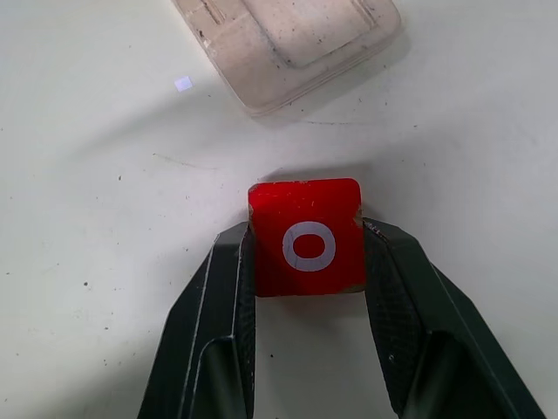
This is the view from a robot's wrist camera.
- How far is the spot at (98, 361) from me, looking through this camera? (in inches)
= 4.1
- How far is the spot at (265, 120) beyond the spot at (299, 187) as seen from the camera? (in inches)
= 0.8
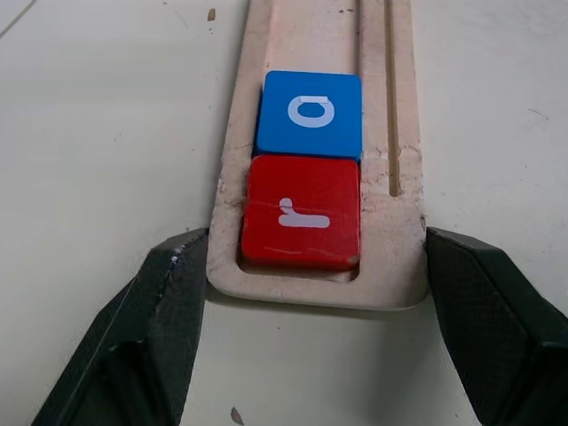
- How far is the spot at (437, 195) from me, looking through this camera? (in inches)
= 4.2
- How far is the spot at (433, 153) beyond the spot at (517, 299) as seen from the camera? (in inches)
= 2.0
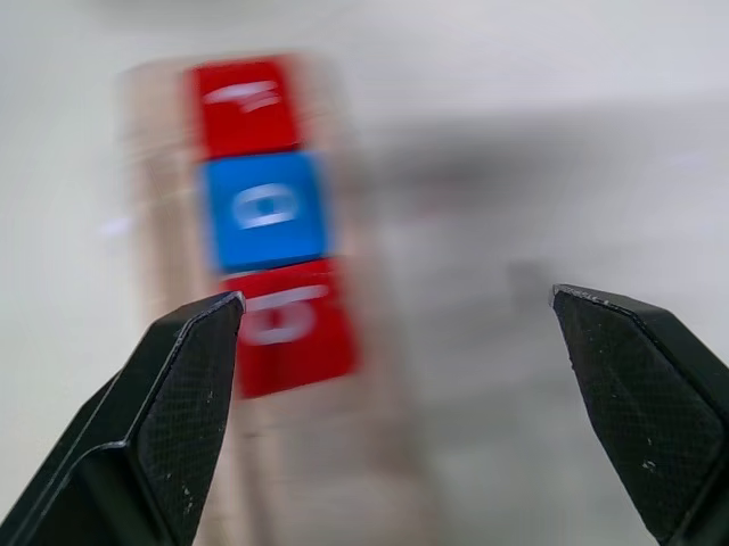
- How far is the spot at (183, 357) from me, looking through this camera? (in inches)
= 2.7
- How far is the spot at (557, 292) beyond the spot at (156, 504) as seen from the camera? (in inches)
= 1.6
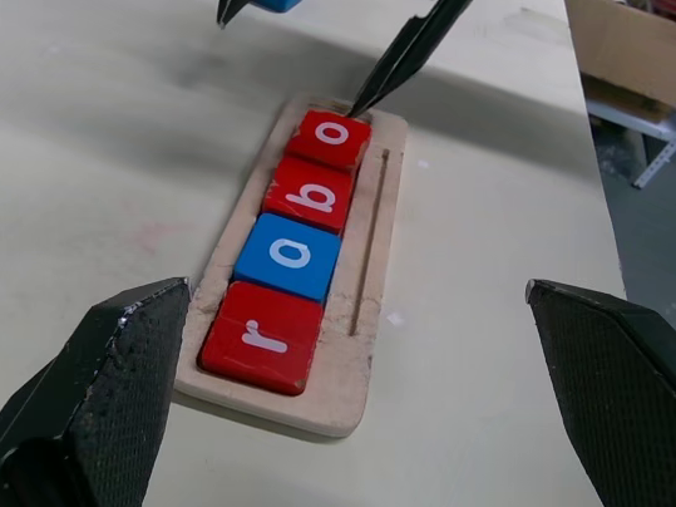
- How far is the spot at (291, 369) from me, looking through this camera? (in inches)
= 5.7
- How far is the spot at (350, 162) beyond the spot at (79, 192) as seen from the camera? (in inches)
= 1.1
